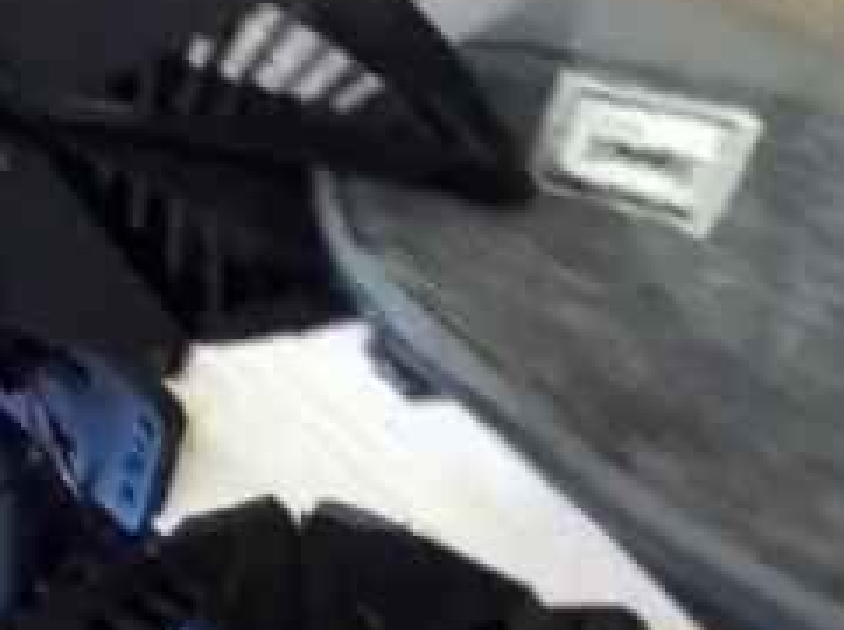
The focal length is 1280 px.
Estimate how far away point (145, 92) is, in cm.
21.1
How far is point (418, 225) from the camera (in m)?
0.214
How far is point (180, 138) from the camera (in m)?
0.218
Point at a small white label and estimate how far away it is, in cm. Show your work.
Pixel: (642, 148)
Edge pixels: (625, 209), (663, 93)
Size in the image = √((663 - 625)² + (209 - 93)²) = 122 px
Physical size ≈ 2.0 cm
Depth = focal length × physical size / size in the image = 1280 × 2.0 / 122 = 21.0 cm
